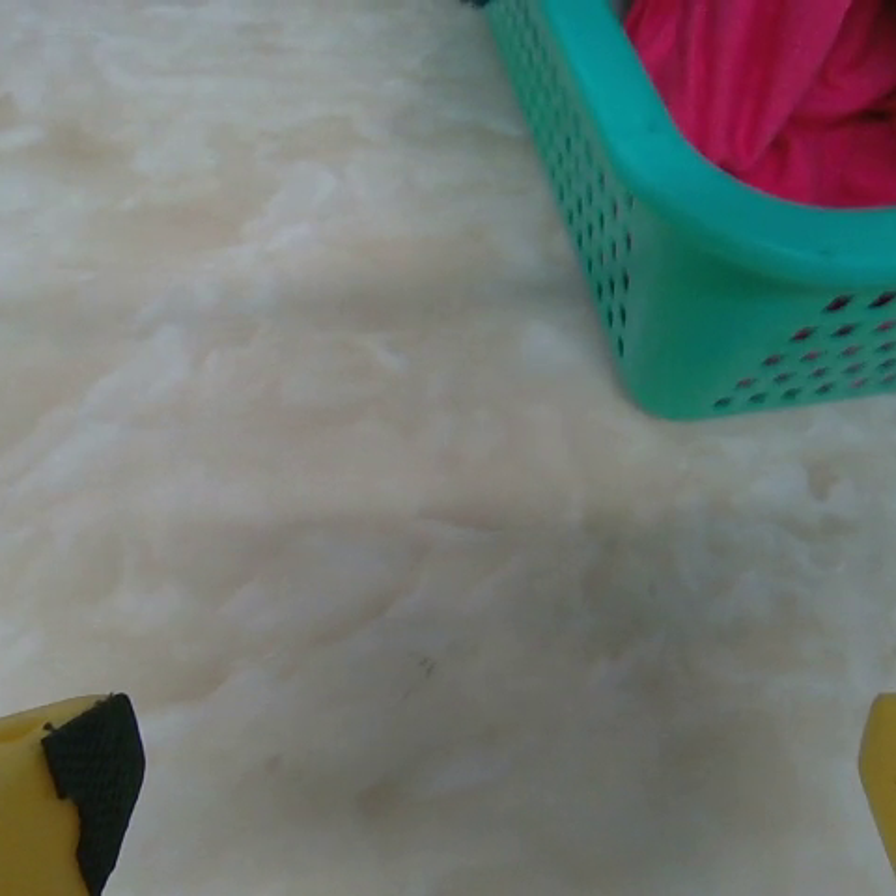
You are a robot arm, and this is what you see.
- Straight-line distance, gripper fingertips to the red t-shirt seen at x=796, y=94?
- About 0.17 metres straight-line.
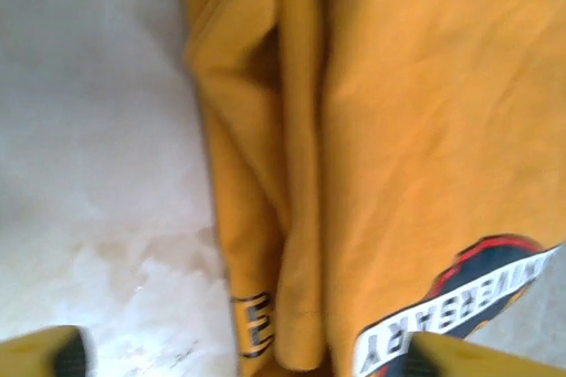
- Straight-line distance, gripper fingertips to the shirt seen at x=392, y=144?
- About 0.08 metres straight-line.
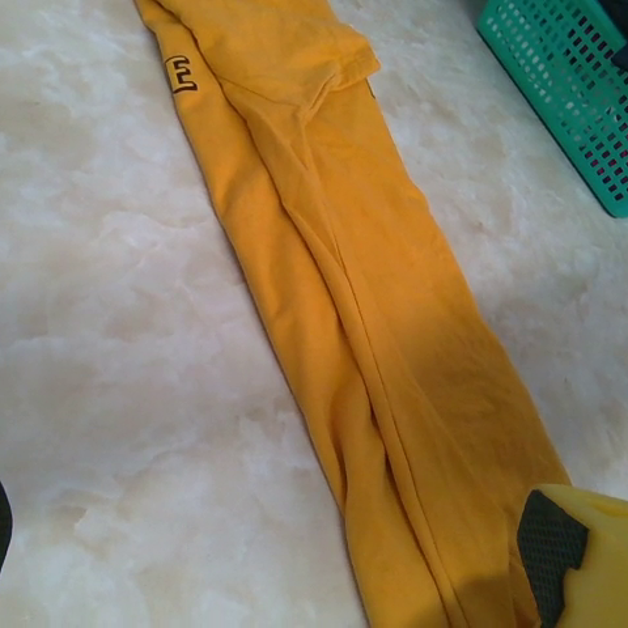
- Straight-line distance, gripper fingertips to the orange shirt seen at x=373, y=302?
- About 0.22 metres straight-line.
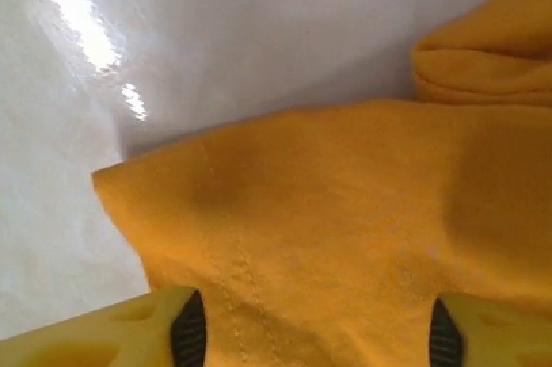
- Straight-line distance, gripper fingertips to the sleeve cloth seen at x=431, y=199?
- About 0.03 metres straight-line.
